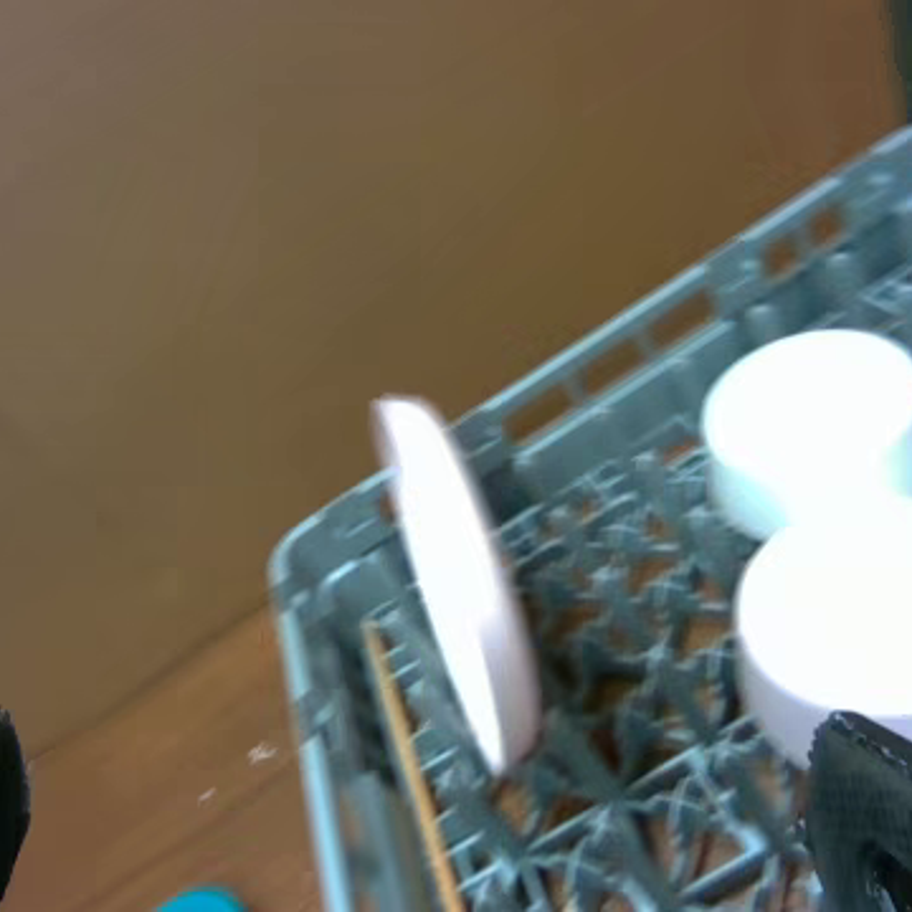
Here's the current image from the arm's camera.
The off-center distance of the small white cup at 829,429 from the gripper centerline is nineteen centimetres right.
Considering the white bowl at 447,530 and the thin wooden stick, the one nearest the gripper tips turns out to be the white bowl.
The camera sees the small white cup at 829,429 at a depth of thirty-seven centimetres.
